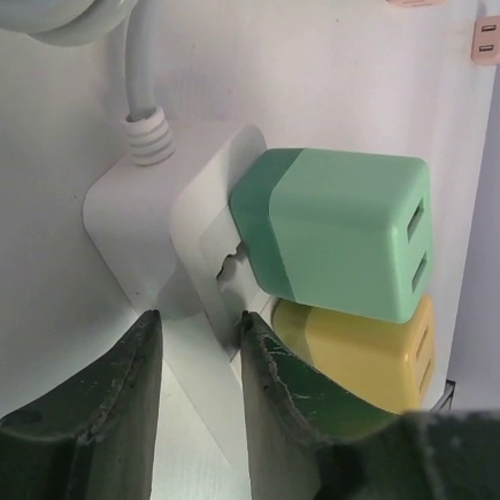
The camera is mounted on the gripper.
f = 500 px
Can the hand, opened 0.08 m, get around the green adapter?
Yes.
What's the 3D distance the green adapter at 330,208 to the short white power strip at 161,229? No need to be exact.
Around 0.04 m, point to point.
